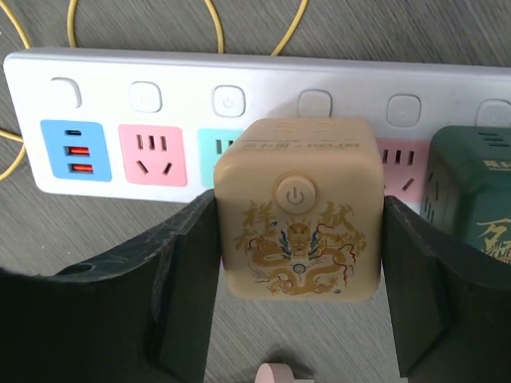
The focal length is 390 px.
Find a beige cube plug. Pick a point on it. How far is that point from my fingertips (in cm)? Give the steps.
Where the fingertips would meet: pixel (303, 202), depth ≈ 14.9 cm
Beige cube plug: pixel (300, 183), depth ≈ 12.0 cm
Ahead = object depth - fingertip depth = 12.0 - 14.9 = -2.9 cm
Right of the fingertips ≈ -0.1 cm
Down from the fingertips ≈ -0.9 cm
Total distance = √(ahead² + right² + down²) = √((-2.9)² + (-0.1)² + (-0.9)²) = 3.0 cm
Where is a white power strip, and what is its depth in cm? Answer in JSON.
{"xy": [62, 86], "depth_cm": 19.0}
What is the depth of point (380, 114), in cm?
18.4
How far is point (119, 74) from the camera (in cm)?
18.7
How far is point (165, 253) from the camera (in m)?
0.087
